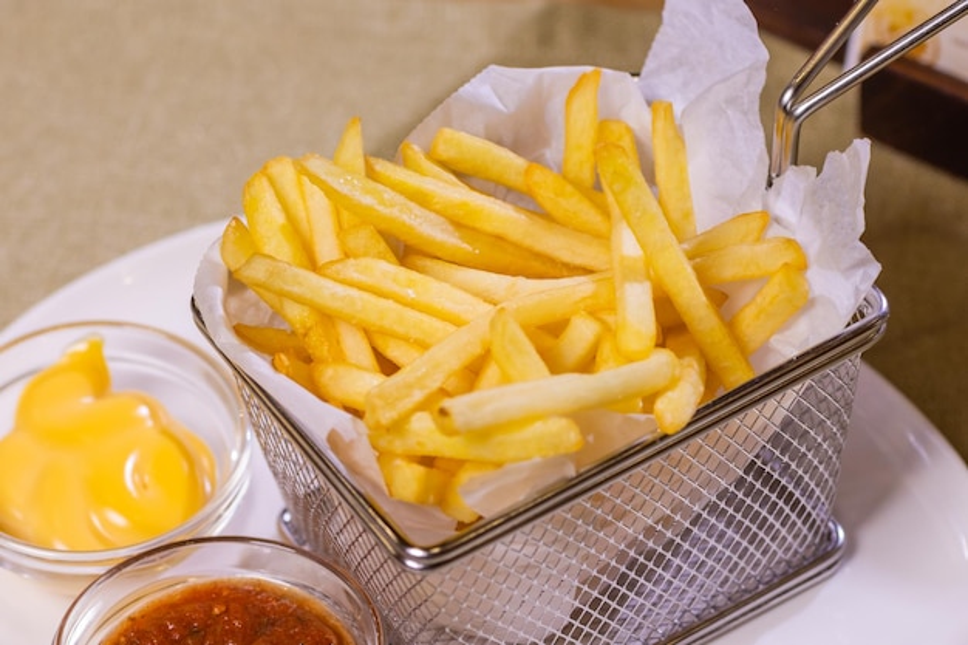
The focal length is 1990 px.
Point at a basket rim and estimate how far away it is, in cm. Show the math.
Location: (586, 478)
Edges: (345, 503), (883, 330)
Size in the image = √((883 − 345)² + (503 − 330)²) = 565 px
Actual size ≈ 11.7 cm
Distance = focal length × actual size ÷ size in the image = 1990 × 11.7 ÷ 565 = 41.2 cm
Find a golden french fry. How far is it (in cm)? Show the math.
Location: (424, 223)
Edges: (300, 161), (566, 273)
Size in the image = √((566 − 300)² + (273 − 161)²) = 289 px
Actual size ≈ 6.5 cm
Distance = focal length × actual size ÷ size in the image = 1990 × 6.5 ÷ 289 = 44.8 cm
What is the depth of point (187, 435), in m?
0.507
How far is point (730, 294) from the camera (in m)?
0.455
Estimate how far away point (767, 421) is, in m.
0.435
